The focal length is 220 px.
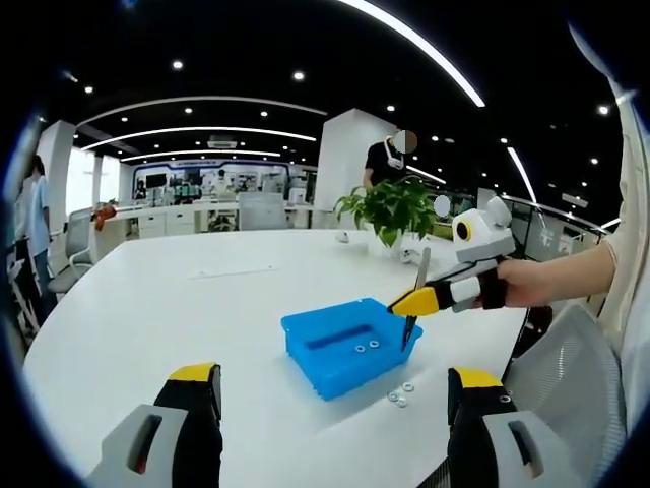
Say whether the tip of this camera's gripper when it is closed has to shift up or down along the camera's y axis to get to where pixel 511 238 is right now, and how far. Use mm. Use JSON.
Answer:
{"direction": "up", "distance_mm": 91}

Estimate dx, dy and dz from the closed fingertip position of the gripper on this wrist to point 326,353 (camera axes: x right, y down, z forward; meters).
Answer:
(-0.019, 0.068, 0.172)

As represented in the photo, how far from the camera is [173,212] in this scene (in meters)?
1.890

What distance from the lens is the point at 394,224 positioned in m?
0.724

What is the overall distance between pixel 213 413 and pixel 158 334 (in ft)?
0.987

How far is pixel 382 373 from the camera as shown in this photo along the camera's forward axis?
0.851 ft

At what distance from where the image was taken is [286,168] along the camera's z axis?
4817mm

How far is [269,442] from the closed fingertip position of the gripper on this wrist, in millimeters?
136

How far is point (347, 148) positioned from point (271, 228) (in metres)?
1.921

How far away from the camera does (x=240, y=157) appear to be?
14.548 ft

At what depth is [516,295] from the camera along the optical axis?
19.3cm

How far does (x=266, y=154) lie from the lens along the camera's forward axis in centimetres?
460.2

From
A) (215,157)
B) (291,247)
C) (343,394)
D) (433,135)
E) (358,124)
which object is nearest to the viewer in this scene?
(343,394)

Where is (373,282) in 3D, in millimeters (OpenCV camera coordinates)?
(99, 47, 580)

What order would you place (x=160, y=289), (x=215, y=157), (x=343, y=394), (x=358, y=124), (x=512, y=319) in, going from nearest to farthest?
(x=343, y=394) < (x=160, y=289) < (x=512, y=319) < (x=358, y=124) < (x=215, y=157)

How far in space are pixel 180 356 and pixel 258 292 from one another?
9.44 inches

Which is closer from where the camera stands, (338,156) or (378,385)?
(378,385)

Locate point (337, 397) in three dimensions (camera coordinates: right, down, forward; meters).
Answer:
(0.001, 0.155, 0.217)

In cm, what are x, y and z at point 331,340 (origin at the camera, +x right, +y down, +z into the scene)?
(-0.8, 11.6, 31.6)

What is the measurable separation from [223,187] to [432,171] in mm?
5014

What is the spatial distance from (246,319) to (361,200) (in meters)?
0.620

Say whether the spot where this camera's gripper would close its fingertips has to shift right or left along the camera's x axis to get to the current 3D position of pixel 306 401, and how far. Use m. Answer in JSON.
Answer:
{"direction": "left", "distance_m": 0.039}

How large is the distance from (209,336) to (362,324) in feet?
0.837

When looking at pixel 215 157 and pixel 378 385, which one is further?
pixel 215 157

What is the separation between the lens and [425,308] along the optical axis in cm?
20.6

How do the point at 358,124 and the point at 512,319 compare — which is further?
the point at 358,124

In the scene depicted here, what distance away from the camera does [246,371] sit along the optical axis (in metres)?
0.233
